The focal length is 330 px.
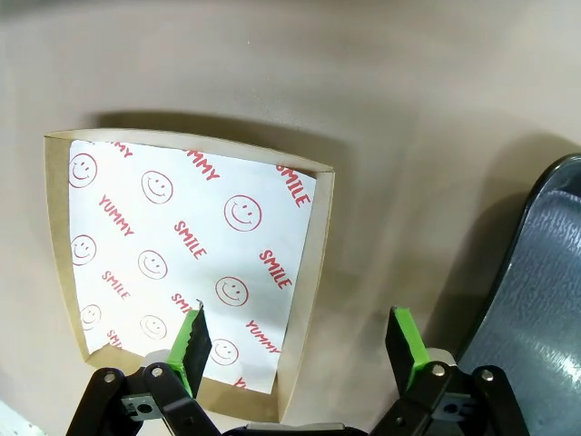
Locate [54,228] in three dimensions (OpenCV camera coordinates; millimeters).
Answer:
(-121, 1, 138)

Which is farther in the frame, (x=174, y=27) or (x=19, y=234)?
(x=19, y=234)

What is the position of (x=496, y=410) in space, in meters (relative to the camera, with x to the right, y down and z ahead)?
(0.056, 0.050, 0.067)

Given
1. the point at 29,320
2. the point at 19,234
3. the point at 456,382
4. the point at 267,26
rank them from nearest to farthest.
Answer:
the point at 456,382 < the point at 267,26 < the point at 19,234 < the point at 29,320

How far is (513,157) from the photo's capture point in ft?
0.408

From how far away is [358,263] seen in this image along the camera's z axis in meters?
0.153

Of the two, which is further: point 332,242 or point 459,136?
point 332,242

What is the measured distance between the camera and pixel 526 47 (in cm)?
10.5

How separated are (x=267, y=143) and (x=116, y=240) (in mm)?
96

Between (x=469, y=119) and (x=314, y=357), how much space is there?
0.148m

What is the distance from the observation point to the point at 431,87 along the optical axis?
0.121 meters

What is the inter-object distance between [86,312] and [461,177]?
21.4 cm

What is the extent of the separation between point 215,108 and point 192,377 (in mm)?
110

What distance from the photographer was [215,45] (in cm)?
12.6

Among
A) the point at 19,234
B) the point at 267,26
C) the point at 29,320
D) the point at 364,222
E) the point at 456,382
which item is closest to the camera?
the point at 456,382

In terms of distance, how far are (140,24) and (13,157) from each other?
0.429 feet

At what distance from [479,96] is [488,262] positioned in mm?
80

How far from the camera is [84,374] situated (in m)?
0.228

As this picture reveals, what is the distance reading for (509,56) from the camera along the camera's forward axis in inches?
4.28

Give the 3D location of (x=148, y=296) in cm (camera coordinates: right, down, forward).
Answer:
(-8.1, 4.0, 17.1)

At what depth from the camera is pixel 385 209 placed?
0.142m

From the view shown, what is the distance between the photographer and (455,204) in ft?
0.448

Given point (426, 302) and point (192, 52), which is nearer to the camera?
point (192, 52)
